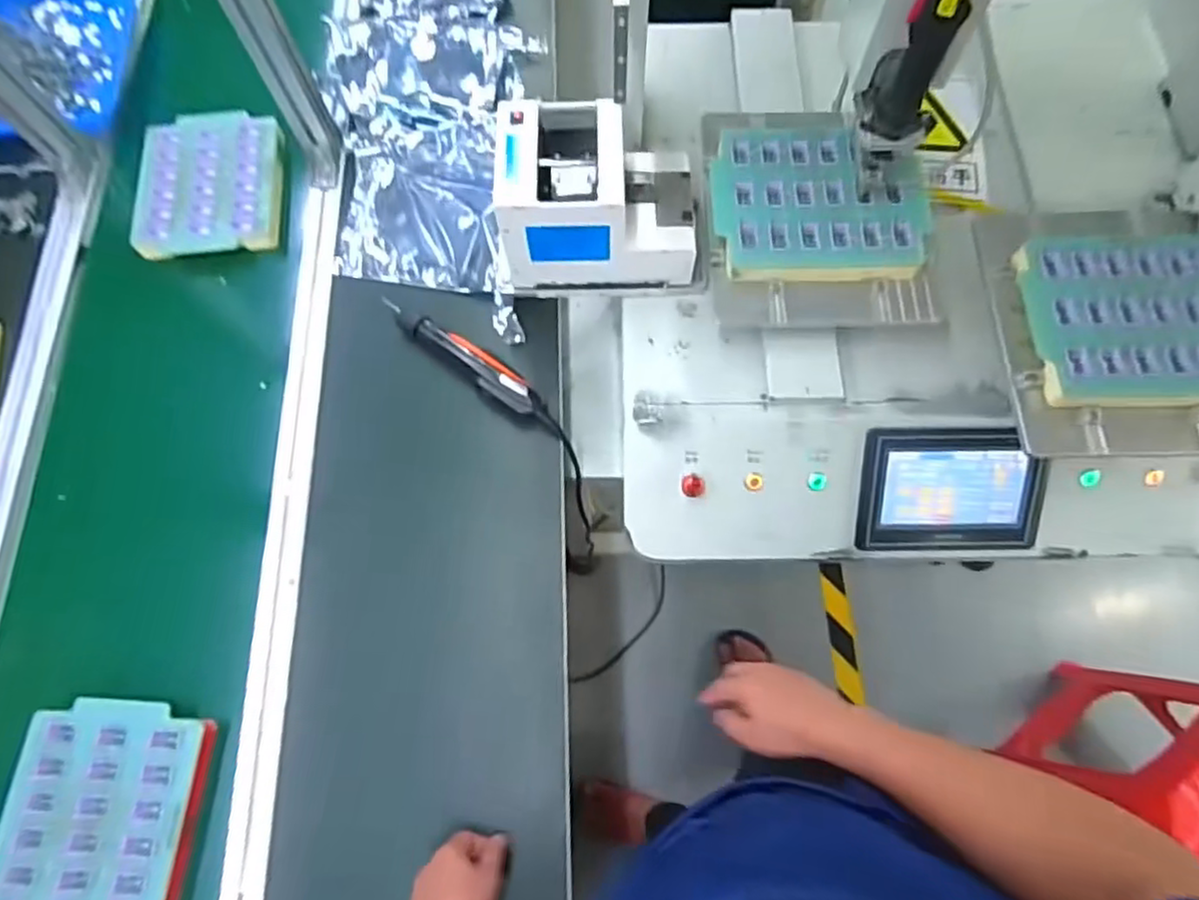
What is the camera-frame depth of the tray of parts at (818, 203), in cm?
73.5
